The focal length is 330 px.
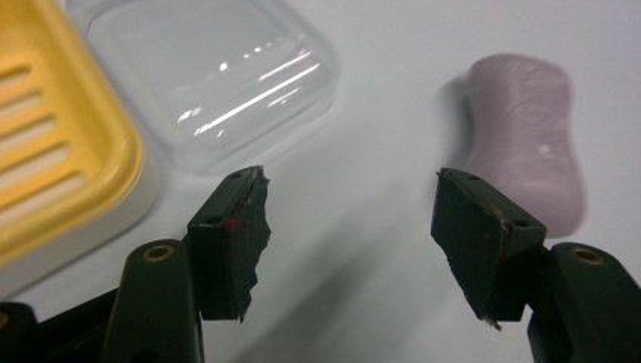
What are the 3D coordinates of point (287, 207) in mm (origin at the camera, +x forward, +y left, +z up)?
(145, 14, -12)

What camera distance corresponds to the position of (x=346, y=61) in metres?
0.186

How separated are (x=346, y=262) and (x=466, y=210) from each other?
2.61 inches

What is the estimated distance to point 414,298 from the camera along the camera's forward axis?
133mm

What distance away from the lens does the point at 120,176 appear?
10.8 centimetres

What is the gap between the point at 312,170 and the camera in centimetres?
15.4

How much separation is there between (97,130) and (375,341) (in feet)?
0.470

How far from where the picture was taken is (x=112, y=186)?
0.107 m

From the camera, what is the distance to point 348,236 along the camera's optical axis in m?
0.142

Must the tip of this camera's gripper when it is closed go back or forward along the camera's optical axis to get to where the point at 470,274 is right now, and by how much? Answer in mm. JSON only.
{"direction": "back", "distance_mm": 34}

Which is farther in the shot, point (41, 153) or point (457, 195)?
point (41, 153)

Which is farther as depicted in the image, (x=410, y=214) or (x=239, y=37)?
(x=239, y=37)

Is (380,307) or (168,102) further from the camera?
(168,102)

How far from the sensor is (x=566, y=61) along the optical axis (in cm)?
20.1

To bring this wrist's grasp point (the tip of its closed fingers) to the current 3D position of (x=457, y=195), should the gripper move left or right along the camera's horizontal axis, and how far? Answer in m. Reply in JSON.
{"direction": "right", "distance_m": 0.027}

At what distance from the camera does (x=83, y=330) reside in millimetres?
63

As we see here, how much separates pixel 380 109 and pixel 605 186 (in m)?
0.120

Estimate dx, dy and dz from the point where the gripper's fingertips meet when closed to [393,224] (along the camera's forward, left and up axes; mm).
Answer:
(33, -23, -12)

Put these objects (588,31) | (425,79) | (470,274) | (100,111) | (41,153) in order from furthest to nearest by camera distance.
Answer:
(588,31) → (425,79) → (41,153) → (100,111) → (470,274)

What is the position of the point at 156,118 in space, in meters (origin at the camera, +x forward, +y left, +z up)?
(0.158, 0.080, 0.031)

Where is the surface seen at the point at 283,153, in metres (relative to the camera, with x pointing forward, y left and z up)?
(0.157, 0.018, 0.013)

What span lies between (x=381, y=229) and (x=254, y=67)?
109 millimetres

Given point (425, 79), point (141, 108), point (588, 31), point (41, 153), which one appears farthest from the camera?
point (588, 31)

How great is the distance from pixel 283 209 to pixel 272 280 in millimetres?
31

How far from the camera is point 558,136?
0.132 m

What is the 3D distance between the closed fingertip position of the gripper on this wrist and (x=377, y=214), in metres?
0.038

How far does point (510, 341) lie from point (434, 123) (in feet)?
0.343
